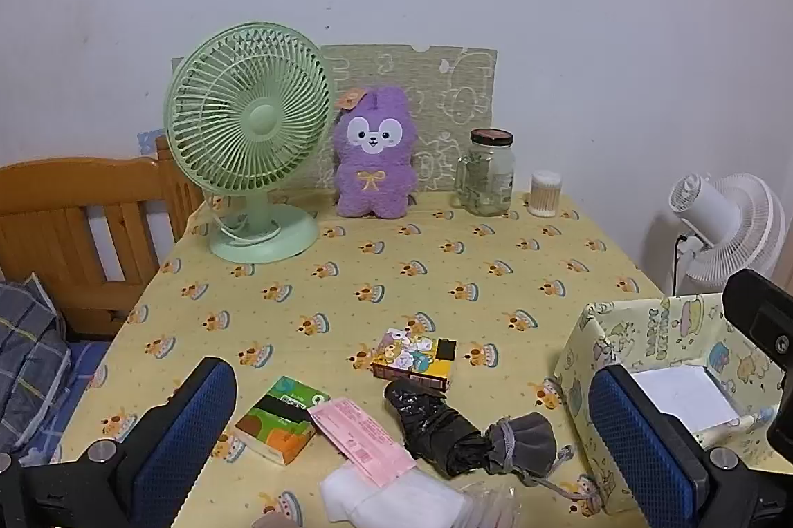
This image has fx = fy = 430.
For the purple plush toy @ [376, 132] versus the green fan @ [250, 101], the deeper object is the purple plush toy.
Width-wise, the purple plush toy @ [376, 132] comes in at 12.4 centimeters.
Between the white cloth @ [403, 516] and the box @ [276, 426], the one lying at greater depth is the box.
